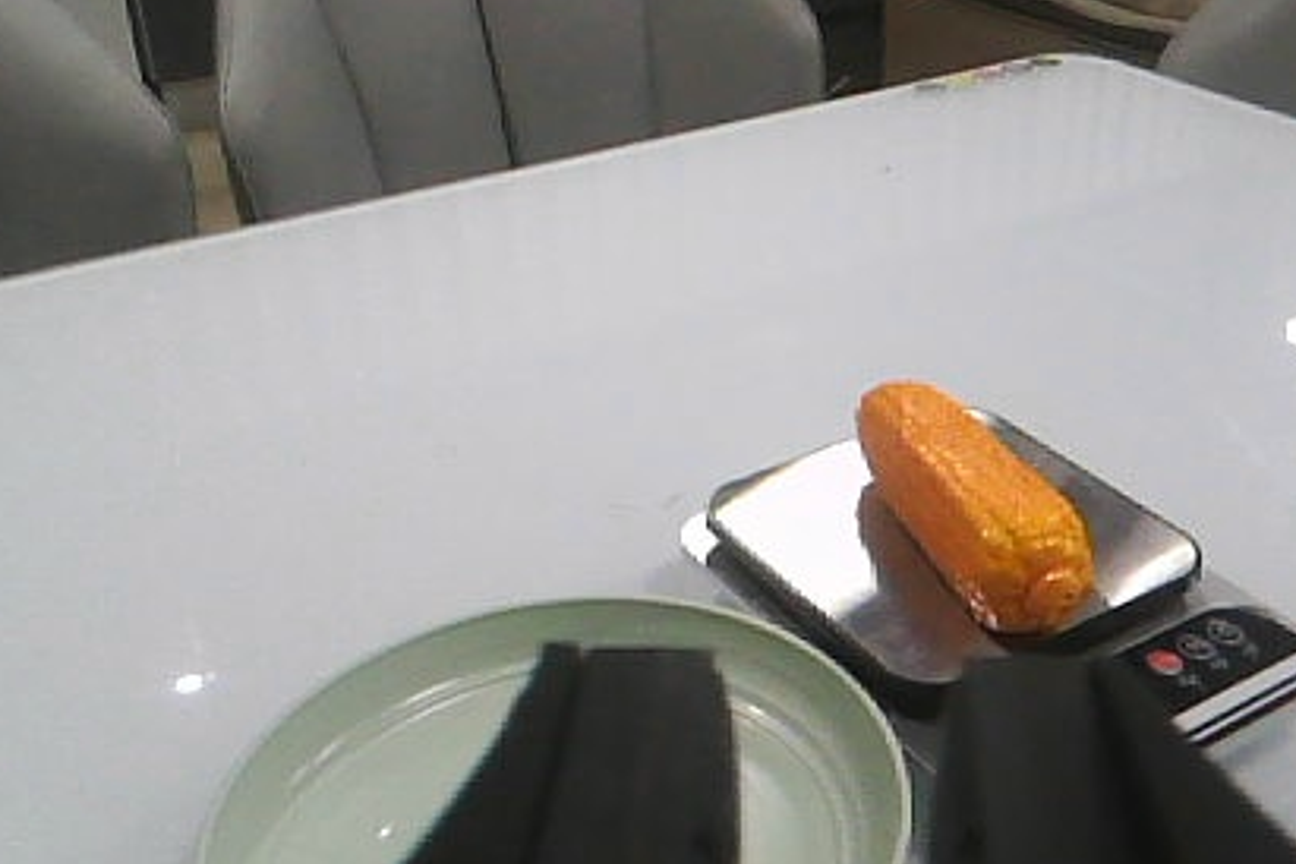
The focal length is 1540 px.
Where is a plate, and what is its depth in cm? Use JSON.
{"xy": [354, 774], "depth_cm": 47.3}
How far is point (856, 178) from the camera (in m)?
0.966
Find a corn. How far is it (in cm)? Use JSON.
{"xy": [1001, 531], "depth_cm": 48.3}
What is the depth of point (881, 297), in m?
0.809
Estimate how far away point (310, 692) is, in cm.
47.9
